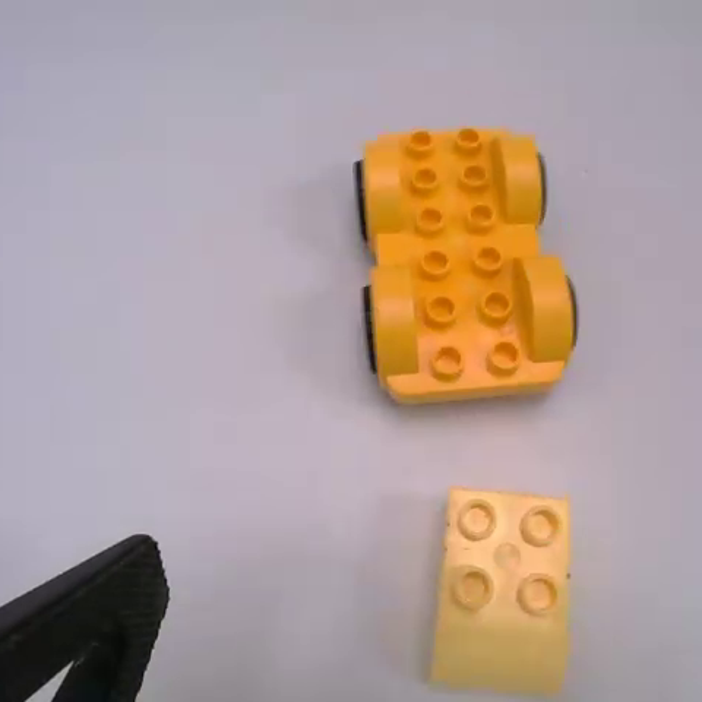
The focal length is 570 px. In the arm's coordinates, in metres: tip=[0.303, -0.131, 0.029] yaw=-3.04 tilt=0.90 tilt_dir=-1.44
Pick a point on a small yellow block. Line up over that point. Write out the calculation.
Small yellow block: at (503, 598)
Going straight down, the gripper lands at: (446, 583)
Offset right in the image ≈ 0.014 m
Offset up in the image ≈ -0.003 m
Image right, in the arm's axes = (cos(yaw), sin(yaw)) = (cos(-3.04), sin(-3.04)) = (-0.995, -0.101)
Image up, in the arm's axes = (-sin(yaw), cos(yaw)) = (0.101, -0.995)
Move = offset right × image right + offset up × image up = 0.014 × (-0.995, -0.101) + (-0.003) × (0.101, -0.995) = (-0.014, 0.002) m
Target = tip + move = (0.303, -0.131) + (-0.014, 0.002) = (0.289, -0.129) m
Distance to move = √((-0.014)² + 0.002²) = 0.014 m
Already lined up (within 0.02 m)? 0.014 < 0.02, so yes
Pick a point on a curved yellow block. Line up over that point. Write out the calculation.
Curved yellow block: at (543, 293)
Going straight down, the gripper lands at: (446, 583)
Offset right in the image ≈ 0.028 m
Offset up in the image ≈ 0.074 m
Image right, in the arm's axes = (cos(yaw), sin(yaw)) = (cos(-3.04), sin(-3.04)) = (-0.995, -0.101)
Image up, in the arm's axes = (-sin(yaw), cos(yaw)) = (0.101, -0.995)
Move = offset right × image right + offset up × image up = 0.028 × (-0.995, -0.101) + 0.074 × (0.101, -0.995) = (-0.020, -0.076) m
Target = tip + move = (0.303, -0.131) + (-0.020, -0.076) = (0.283, -0.207) m
Distance to move = √((-0.020)² + (-0.076)²) = 0.079 m
Already lined up (within 0.02 m)? 0.079 ≥ 0.02, so no
